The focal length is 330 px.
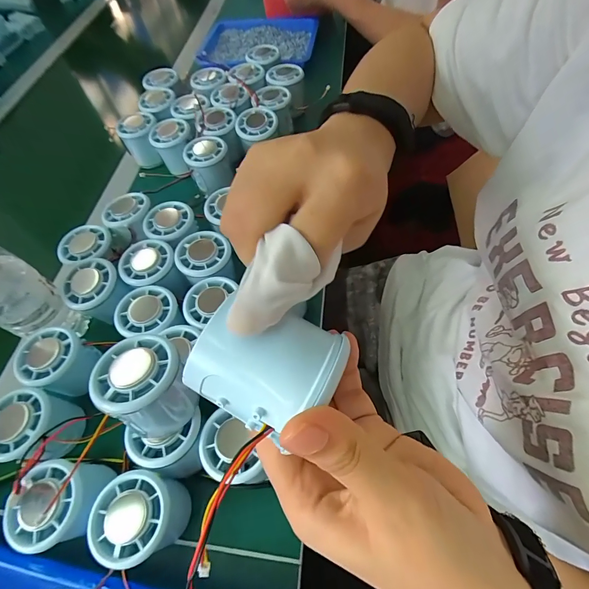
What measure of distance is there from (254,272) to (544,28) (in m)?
0.25

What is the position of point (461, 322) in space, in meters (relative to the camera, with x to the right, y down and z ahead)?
(0.188, 0.031, 0.370)

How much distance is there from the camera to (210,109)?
473 millimetres

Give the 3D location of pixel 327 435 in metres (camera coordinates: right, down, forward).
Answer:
(0.011, 0.048, 0.111)

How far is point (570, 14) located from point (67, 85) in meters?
1.18

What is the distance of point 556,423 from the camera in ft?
0.69

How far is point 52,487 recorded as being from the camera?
9.62 inches

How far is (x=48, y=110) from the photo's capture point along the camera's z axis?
920mm

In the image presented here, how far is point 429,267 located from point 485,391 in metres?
0.21

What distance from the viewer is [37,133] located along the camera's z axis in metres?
0.93

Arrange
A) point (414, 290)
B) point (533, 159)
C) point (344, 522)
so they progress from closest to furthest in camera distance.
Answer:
point (344, 522) → point (533, 159) → point (414, 290)

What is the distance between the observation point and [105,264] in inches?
13.36

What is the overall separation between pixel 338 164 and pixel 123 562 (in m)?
0.28

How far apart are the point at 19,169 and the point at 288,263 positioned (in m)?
1.06

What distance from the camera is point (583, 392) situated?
20.2 cm

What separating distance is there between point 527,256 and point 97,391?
31.3 cm

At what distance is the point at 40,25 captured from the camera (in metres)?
0.93

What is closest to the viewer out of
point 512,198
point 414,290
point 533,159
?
point 533,159

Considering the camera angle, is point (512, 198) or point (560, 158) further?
point (512, 198)

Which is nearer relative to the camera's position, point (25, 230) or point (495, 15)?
point (495, 15)

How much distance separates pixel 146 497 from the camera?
0.775 ft

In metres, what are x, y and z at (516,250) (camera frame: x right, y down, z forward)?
(0.170, -0.034, 0.252)

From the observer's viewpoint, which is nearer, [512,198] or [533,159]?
[533,159]
